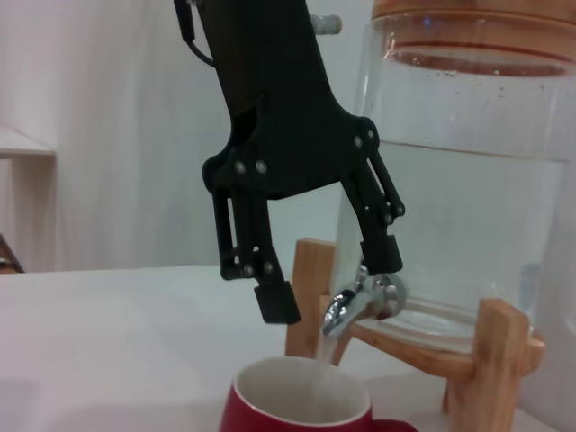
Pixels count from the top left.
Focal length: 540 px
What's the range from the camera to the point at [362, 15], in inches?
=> Looks like 26.5 in.
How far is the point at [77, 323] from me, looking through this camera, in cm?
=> 57.4 cm.
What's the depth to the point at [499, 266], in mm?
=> The depth is 350 mm.
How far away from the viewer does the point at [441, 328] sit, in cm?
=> 35.9 cm.
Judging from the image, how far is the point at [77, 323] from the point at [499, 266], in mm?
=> 429 mm or so.
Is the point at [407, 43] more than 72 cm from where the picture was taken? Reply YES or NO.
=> NO
